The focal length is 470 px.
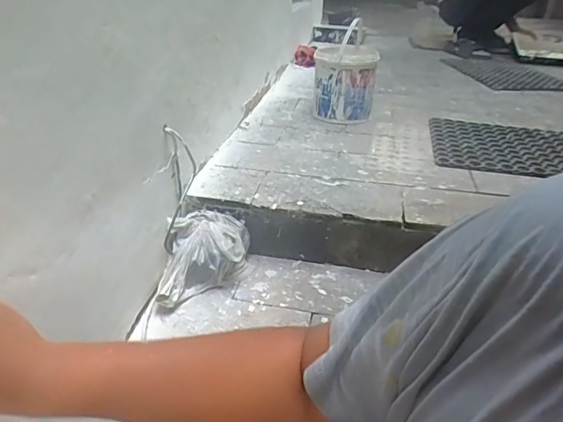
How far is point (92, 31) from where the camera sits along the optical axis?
0.600m

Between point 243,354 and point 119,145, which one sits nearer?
point 243,354

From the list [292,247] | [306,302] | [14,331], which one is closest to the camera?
[14,331]

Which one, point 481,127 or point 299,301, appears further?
point 481,127

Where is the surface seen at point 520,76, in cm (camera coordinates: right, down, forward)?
(99.6, -55.9, 195.3)

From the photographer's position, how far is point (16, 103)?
0.489 meters

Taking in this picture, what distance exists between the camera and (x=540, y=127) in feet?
4.692

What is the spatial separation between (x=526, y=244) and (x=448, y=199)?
2.636ft

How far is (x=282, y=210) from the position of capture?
943mm

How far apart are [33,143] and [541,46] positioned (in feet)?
8.621

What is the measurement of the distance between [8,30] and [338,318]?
0.422 meters

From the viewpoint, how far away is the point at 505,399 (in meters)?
0.211

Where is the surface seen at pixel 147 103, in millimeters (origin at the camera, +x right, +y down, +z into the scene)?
(-220, -178, 774)

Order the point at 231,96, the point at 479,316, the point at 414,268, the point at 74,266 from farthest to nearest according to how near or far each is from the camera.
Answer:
1. the point at 231,96
2. the point at 74,266
3. the point at 414,268
4. the point at 479,316

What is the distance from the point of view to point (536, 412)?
0.662ft

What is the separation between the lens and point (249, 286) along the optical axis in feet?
3.006

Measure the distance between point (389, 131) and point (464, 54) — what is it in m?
1.297

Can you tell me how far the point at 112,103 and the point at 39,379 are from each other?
41.4cm

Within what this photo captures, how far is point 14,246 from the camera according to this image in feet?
1.633

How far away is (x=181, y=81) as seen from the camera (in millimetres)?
898

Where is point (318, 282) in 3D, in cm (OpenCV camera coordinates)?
(7.4, 14.3, 93.3)

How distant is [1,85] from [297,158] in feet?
2.548

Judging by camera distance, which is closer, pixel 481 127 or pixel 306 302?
pixel 306 302
